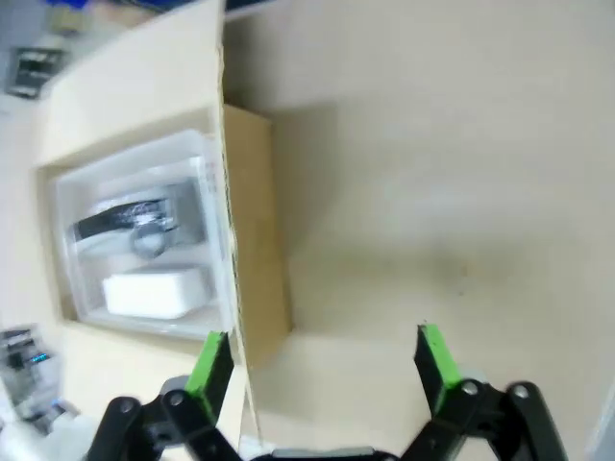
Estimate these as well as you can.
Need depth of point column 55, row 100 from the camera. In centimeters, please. 39.2 cm
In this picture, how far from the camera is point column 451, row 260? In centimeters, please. 32.7 cm
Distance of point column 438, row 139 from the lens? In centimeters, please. 31.3 cm
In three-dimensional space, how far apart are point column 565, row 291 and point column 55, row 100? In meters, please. 0.700 m
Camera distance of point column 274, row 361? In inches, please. 16.8 in
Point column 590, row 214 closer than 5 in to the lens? nope
